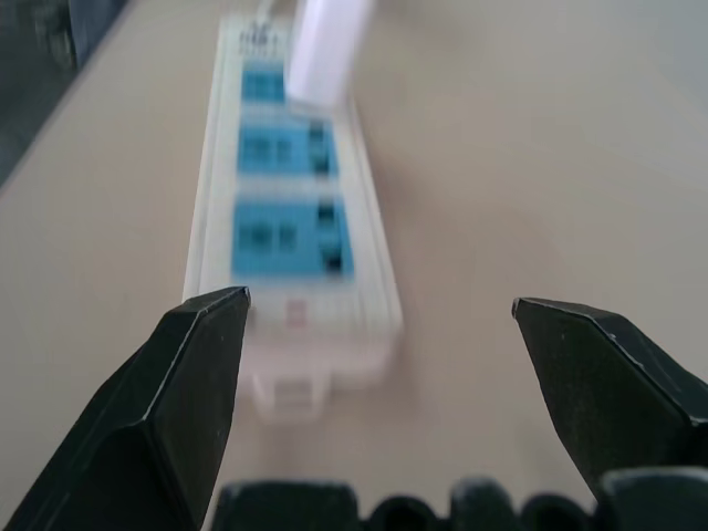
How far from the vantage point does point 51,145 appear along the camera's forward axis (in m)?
0.186

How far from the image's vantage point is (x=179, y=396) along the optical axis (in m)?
0.064

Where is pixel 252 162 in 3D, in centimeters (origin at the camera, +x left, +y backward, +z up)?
(3.3, -15.1, 3.6)

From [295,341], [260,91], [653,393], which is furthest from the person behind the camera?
[260,91]

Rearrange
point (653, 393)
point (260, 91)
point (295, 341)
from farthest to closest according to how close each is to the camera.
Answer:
point (260, 91), point (295, 341), point (653, 393)

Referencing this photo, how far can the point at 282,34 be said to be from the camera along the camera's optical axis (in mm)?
206

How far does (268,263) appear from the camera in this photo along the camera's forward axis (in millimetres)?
126

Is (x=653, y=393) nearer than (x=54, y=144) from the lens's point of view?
Yes

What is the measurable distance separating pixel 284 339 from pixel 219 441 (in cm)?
4.1

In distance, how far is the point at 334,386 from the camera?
0.145 meters

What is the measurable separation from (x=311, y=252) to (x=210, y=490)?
7.3 centimetres

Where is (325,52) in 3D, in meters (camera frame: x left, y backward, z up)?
(0.008, -0.156, 0.076)

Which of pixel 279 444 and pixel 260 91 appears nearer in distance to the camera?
pixel 279 444

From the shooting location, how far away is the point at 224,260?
0.406 ft

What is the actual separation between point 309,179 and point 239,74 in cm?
6.7

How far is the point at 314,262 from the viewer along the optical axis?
5.11 inches

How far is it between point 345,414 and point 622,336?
9.0cm

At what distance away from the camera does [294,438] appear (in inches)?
5.21

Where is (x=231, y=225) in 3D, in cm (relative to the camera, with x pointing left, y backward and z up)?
(3.5, -13.2, 1.2)

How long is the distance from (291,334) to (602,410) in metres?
0.073

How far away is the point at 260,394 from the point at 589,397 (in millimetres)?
96

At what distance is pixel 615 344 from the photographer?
0.070m

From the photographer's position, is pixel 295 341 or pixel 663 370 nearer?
pixel 663 370
